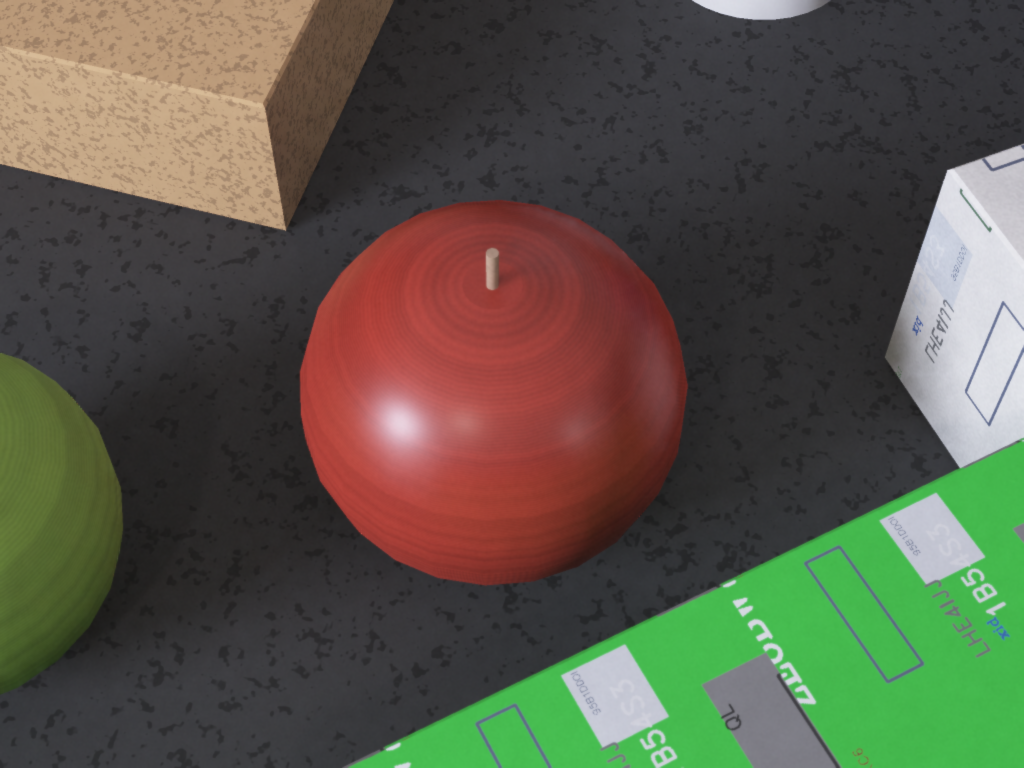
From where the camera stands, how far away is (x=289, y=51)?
0.409m

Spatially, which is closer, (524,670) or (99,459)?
(99,459)

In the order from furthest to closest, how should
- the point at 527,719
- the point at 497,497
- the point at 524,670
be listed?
the point at 524,670, the point at 497,497, the point at 527,719

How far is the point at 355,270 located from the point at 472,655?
91mm

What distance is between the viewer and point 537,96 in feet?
1.529

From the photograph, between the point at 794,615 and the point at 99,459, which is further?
the point at 99,459

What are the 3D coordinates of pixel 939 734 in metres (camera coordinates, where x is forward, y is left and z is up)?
(0.291, -0.075, -0.062)

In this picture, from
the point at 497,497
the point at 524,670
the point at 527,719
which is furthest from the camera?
the point at 524,670

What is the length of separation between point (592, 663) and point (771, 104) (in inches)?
8.59

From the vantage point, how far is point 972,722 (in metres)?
0.293

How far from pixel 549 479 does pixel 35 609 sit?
104 millimetres

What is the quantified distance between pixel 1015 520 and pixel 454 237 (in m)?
0.124

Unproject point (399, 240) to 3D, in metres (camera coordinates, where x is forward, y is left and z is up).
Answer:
(0.346, 0.024, 0.030)

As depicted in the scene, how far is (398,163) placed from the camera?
45.2cm

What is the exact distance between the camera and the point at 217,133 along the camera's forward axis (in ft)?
1.353

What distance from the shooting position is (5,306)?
16.71 inches

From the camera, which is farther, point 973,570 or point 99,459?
point 99,459

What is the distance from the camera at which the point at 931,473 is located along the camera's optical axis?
0.398 metres

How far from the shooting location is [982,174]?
0.356 metres

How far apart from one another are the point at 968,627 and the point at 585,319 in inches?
3.70

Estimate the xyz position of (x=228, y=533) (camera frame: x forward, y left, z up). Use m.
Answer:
(0.388, 0.066, -0.035)

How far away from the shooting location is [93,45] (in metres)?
0.410

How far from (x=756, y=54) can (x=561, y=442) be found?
0.193m
